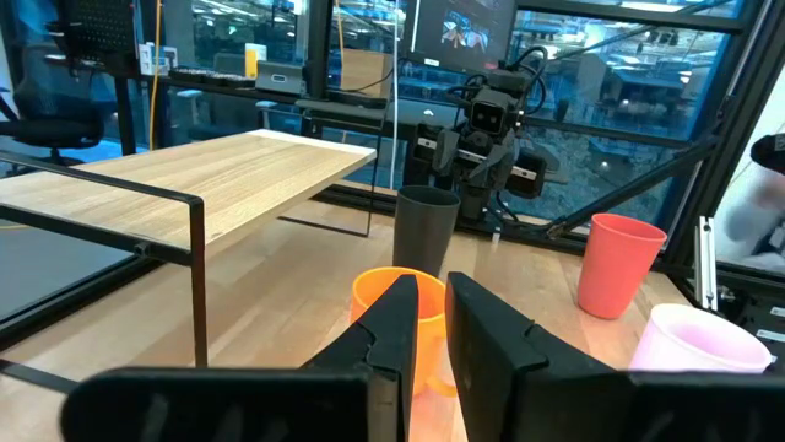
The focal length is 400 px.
If this photo were converted to a disparity image with closer points shown lighter, which would be lighter, the black cup near (426, 210) or the black frame rail near (145, 247)?
Answer: the black frame rail
If the black frame rail near (145, 247) were pushed straight toward the black cup near (426, 210), which way would it move from the camera's view, left or right?
Answer: right
Which way, left or right, would the black frame rail near (145, 247) travel in the picture if someone kicked it straight away from the black cup near (426, 210)?
Answer: left
Which of the black cup near (426, 210) or the black frame rail near (145, 247) could a straight wire from the camera reach using the shorter length?
Answer: the black frame rail
